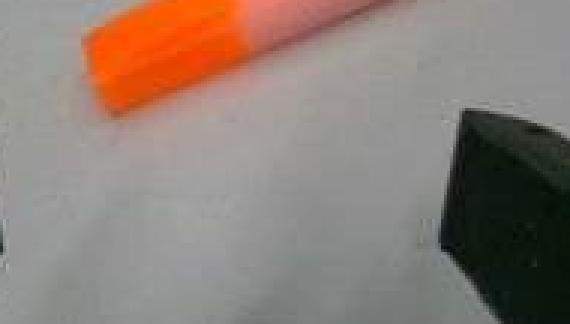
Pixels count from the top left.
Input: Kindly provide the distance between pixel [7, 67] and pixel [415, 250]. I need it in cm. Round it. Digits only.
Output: 13
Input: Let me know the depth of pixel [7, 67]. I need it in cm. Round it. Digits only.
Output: 19
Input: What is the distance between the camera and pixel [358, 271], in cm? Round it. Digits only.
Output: 13
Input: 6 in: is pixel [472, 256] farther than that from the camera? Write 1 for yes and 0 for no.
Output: 0
